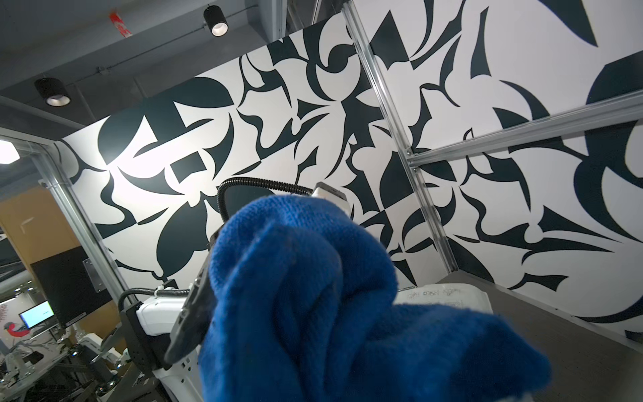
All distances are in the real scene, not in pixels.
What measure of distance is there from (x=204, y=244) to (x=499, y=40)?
84.4 cm

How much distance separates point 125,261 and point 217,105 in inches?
20.47

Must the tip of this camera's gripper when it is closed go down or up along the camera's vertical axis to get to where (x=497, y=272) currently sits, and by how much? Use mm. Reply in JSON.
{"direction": "down", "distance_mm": 143}

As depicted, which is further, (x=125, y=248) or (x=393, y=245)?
(x=393, y=245)

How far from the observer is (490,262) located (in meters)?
0.677

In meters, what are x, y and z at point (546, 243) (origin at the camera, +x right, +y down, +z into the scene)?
(0.529, 0.084, 0.503)

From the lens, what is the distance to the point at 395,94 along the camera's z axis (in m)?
0.729

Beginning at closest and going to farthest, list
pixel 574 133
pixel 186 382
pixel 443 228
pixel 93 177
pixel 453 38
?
pixel 186 382
pixel 574 133
pixel 453 38
pixel 93 177
pixel 443 228

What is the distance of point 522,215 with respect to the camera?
1.724ft

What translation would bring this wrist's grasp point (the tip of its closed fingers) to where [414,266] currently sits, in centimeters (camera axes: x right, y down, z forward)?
(39.0, 17.2, 74.8)

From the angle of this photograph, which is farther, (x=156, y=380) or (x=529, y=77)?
(x=156, y=380)

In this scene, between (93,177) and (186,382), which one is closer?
(186,382)

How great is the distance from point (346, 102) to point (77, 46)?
75.90 inches

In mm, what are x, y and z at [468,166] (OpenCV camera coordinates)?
(426, -90, 602)

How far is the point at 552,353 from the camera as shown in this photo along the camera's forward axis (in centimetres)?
44.7

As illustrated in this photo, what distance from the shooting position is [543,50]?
0.367m

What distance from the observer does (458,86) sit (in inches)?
20.44

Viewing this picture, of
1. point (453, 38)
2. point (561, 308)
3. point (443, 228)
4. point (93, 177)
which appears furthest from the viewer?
point (443, 228)

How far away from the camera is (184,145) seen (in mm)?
683

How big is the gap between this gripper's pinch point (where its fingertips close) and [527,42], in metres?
0.556

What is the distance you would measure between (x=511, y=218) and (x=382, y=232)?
359mm

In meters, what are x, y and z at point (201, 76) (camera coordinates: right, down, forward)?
(-0.324, -0.354, 0.677)

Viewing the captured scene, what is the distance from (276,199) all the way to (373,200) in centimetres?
76.9

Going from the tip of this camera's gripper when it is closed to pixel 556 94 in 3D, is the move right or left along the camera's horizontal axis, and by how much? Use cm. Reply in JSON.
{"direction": "right", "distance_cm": 41.2}

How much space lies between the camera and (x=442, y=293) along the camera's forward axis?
38.6cm

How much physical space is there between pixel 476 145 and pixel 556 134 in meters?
0.147

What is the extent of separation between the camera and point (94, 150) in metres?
0.642
